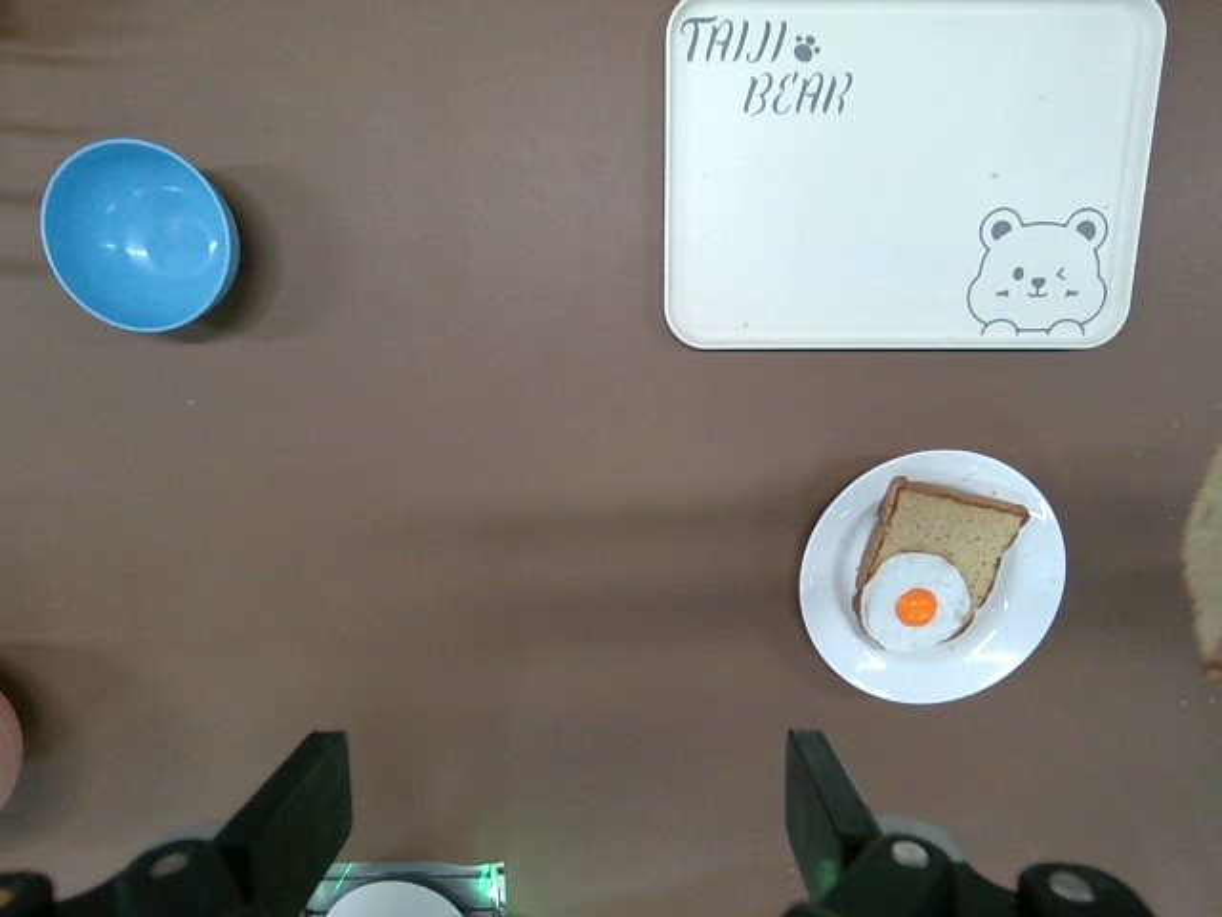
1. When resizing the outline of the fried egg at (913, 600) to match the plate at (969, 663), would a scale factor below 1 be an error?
yes
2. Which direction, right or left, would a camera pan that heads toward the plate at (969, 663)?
right
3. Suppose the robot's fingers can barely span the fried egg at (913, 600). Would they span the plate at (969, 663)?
no
